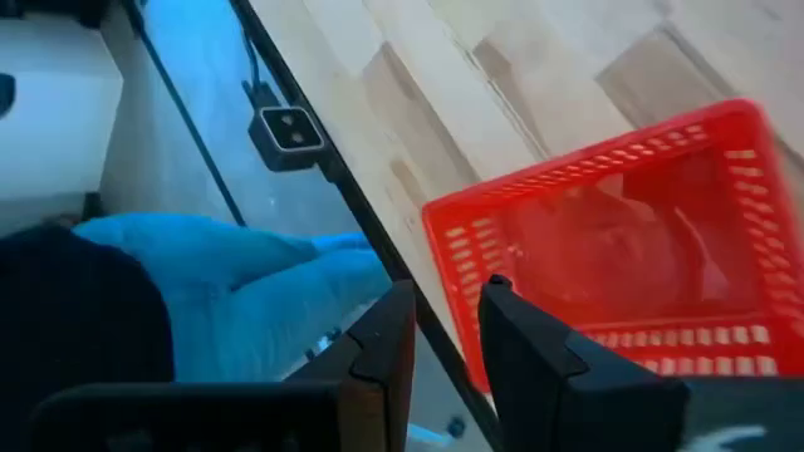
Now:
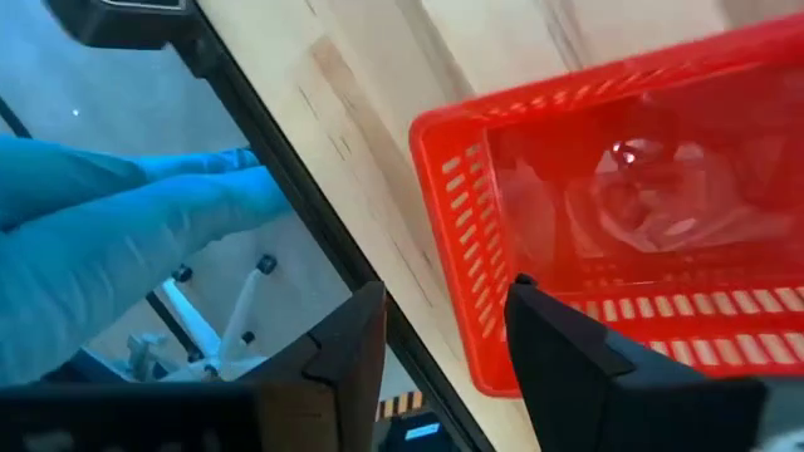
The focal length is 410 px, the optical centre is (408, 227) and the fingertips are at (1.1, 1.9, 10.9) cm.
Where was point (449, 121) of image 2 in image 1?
[447, 204]
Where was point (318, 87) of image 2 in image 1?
[396, 187]
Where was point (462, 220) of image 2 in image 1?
[464, 267]
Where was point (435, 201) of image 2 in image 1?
[438, 253]
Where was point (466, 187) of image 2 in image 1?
[467, 247]
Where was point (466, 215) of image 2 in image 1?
[468, 265]
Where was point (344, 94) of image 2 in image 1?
[411, 192]
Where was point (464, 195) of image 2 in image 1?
[465, 252]
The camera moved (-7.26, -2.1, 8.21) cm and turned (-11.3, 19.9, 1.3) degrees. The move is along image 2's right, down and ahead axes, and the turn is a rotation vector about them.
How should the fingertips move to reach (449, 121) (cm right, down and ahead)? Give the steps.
Same point in image 1: (447, 204)
Lens distortion: small
Corrected for the turn = (447, 204) rotated by (11.3, -19.9, -1.3) degrees = (299, 119)
Shift in x = 299 − 449 = -150 px
Pixels from centre = 299 − 408 = -109 px
Depth = (focal length × move right − pixels from centre × move ahead) / shift = (410 × (-7.26) − (-109) × 8.21) / (-150) = (-2976.6 − (-894.89)) / (-150) = -2081.71 / (-150) = 13.9 cm
Right of the camera = (x − centre x) × depth / focal length = (449 − 408) × 13.9 / 410 = 1.4 cm
Down from the camera = (y − centre y) × depth / focal length = (121 − 227) × 13.9 / 410 = -3.6 cm
Offset = (right, down, depth) − fingertips = (1.4, -3.6, 13.9) − (1.1, 1.9, 10.9) = (0.3, -5.5, 3.0) cm
Between the fingers? no
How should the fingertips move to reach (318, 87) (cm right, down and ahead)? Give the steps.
Same point in image 1: (396, 187)
Lens distortion: small
Corrected for the turn = (396, 187) rotated by (11.3, -19.9, -1.3) degrees = (240, 97)
Shift in x = 240 − 318 = -78 px
Pixels from centre = 240 − 408 = -168 px
Depth = (focal length × move right − pixels from centre × move ahead) / shift = (410 × (-7.26) − (-168) × 8.21) / (-78) = (-2976.6 − (-1379.28)) / (-78) = -1597.32 / (-78) = 20.5 cm
Right of the camera = (x − centre x) × depth / focal length = (318 − 408) × 20.5 / 410 = -4.5 cm
Down from the camera = (y − centre y) × depth / focal length = (87 − 227) × 20.5 / 410 = -7.0 cm
Offset = (right, down, depth) − fingertips = (-4.5, -7.0, 20.5) − (1.1, 1.9, 10.9) = (-5.6, -8.9, 9.6) cm
Between the fingers? no
